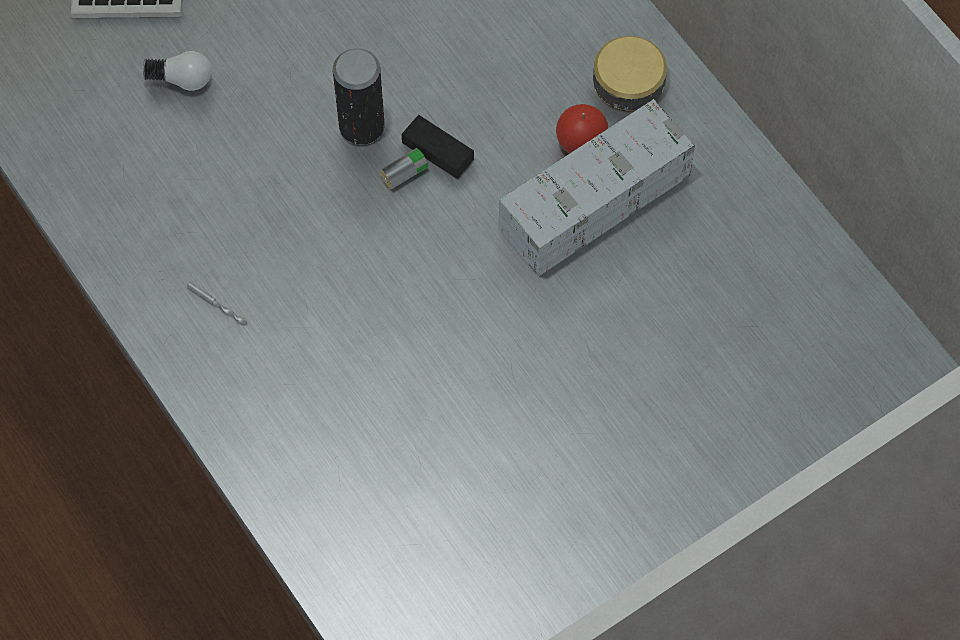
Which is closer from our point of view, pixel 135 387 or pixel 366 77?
pixel 366 77

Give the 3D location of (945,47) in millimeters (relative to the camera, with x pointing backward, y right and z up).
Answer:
(-2675, 517, 303)

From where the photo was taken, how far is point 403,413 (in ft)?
8.687

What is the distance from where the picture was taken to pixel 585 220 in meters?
2.675

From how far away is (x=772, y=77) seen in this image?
10.245 ft

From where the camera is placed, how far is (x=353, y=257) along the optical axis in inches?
107.45

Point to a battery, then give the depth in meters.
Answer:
[404,168], 2.750 meters

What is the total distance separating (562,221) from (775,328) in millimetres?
267

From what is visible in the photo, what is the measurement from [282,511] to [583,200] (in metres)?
0.479

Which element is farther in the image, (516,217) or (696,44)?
(696,44)

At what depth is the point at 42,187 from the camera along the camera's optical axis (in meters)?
2.769

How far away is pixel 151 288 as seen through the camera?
2.713 meters

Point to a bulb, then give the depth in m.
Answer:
(180,70), 2.787 m

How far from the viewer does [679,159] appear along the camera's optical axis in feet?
8.894

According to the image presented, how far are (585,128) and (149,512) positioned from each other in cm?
113.8

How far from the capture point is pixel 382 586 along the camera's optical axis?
8.408 feet

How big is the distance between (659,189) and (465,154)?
0.739 ft

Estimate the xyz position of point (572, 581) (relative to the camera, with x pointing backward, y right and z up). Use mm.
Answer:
(-2565, 98, -278)

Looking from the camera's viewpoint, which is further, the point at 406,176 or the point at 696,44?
the point at 696,44
